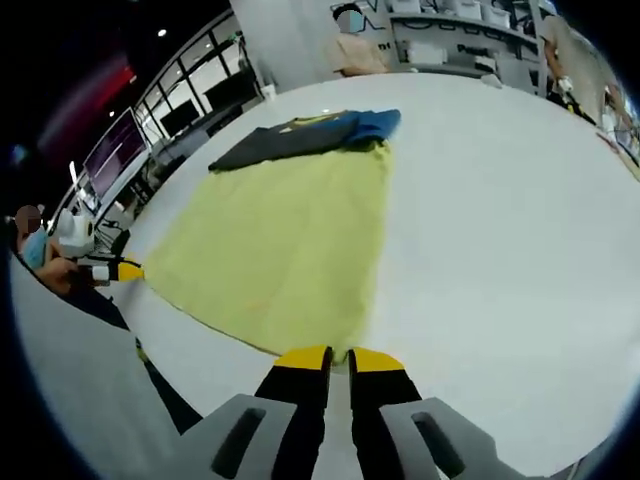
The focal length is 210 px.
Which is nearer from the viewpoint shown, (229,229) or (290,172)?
(229,229)

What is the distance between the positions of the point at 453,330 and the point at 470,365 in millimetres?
27

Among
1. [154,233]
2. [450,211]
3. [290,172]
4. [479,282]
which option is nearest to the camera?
[479,282]

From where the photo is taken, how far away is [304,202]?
0.22 meters

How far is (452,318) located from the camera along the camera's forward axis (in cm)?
11.8

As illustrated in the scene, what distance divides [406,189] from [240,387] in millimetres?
231

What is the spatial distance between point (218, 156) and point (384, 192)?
472mm

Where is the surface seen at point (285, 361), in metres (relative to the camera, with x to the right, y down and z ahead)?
(-0.021, 0.052, 0.086)

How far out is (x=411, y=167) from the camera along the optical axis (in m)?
0.22

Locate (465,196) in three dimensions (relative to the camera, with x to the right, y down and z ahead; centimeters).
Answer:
(13.3, -5.2, 17.4)

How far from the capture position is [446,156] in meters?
0.22

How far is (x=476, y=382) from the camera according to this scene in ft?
0.29

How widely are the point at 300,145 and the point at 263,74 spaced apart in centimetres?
258.6

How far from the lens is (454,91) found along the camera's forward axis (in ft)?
1.33

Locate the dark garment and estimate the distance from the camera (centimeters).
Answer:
(300, 138), 33.3 centimeters

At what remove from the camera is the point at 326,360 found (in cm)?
8.9

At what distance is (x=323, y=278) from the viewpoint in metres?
0.16

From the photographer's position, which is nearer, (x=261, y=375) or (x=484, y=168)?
(x=261, y=375)
